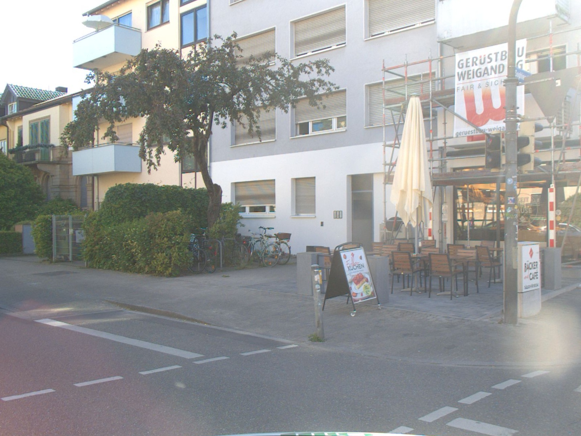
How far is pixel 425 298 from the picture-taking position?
11.3m

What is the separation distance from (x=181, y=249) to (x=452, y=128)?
807 centimetres

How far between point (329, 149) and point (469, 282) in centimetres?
884

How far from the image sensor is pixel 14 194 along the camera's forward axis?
1140 inches

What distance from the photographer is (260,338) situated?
8.49 metres

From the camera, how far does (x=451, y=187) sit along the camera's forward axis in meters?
17.6

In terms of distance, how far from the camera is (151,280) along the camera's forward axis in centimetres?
1494

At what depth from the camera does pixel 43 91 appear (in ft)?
142

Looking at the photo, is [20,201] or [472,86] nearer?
[472,86]

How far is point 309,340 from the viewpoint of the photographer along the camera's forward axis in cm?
828

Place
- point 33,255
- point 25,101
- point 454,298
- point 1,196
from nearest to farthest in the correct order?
point 454,298 → point 33,255 → point 1,196 → point 25,101

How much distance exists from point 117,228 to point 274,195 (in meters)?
7.59

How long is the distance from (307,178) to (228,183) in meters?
4.27

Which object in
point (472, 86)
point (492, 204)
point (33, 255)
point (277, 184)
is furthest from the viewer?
point (33, 255)

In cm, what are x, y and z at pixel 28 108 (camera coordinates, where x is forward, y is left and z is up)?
(4273, 1905, 755)

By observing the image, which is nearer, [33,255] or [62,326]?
[62,326]

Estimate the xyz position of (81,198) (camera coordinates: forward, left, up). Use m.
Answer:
(34.06, 12.07, 1.06)

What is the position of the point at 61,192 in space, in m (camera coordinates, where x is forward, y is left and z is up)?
(33.98, 13.24, 1.42)

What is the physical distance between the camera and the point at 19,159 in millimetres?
37521

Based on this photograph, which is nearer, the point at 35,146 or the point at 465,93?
the point at 465,93

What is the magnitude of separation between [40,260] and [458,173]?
50.1ft

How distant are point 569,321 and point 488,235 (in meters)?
7.70

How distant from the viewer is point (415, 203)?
13201 mm
